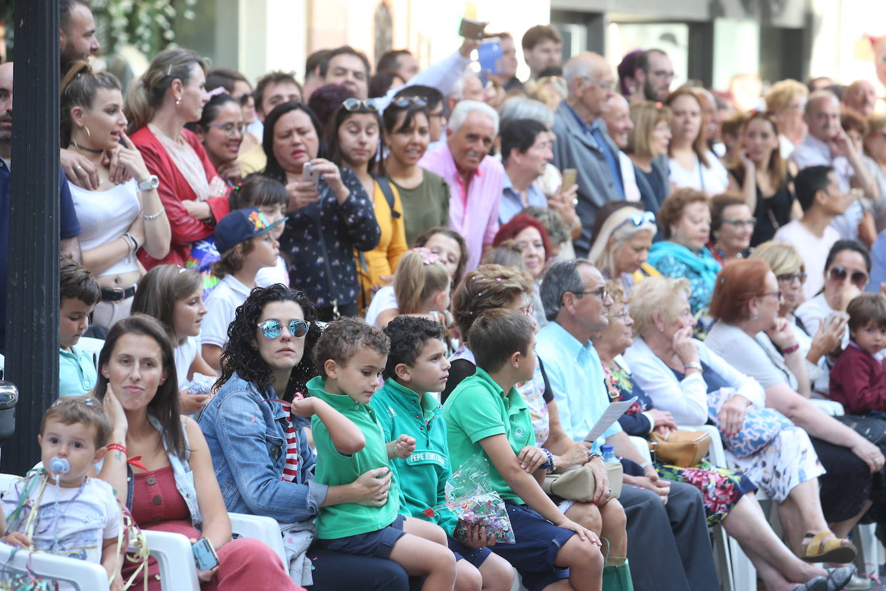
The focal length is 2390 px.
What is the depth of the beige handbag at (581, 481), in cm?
893.0
